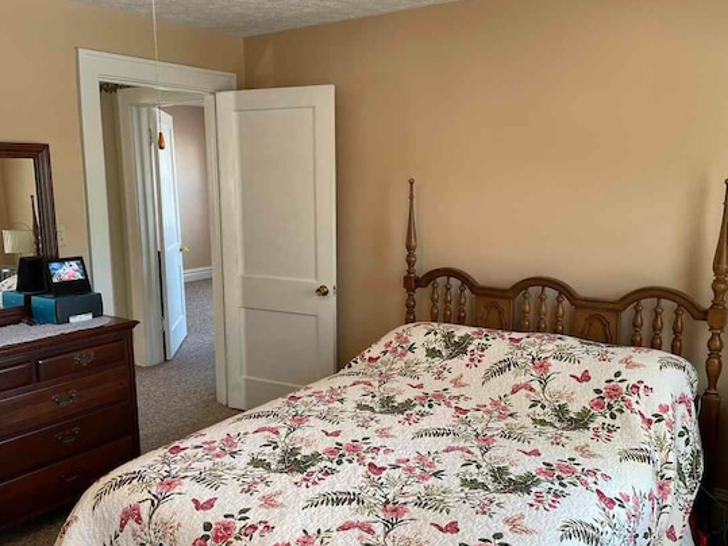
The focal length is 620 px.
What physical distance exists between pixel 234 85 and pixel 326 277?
54.2 inches

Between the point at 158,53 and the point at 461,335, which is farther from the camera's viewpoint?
the point at 158,53

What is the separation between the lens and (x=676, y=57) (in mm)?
2563

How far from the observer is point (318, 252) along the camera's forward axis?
351 cm

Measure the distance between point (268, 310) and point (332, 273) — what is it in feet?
1.74

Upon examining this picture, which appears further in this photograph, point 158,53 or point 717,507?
point 158,53

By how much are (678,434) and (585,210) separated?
105cm

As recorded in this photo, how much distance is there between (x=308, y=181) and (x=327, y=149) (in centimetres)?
22

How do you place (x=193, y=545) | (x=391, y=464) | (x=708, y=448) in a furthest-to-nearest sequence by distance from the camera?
(x=708, y=448) → (x=391, y=464) → (x=193, y=545)

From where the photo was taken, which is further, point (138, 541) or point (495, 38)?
point (495, 38)

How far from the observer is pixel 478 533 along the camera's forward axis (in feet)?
4.99

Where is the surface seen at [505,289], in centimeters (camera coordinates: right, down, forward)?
(68, 8, 301)

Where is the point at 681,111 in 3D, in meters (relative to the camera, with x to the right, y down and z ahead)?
(1.31, -0.66, 2.58)

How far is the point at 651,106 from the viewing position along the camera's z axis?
2635 mm

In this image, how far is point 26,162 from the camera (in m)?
2.83

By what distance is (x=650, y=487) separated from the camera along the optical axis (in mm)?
1957

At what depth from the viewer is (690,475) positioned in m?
2.26

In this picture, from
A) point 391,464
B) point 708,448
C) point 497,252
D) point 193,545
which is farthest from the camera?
point 497,252

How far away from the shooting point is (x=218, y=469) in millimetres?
1843

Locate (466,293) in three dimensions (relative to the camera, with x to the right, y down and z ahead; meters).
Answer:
(0.53, 0.11, 3.20)

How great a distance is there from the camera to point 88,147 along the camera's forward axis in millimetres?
3060

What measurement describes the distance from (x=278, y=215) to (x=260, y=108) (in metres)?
0.62

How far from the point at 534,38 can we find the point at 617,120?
55 centimetres
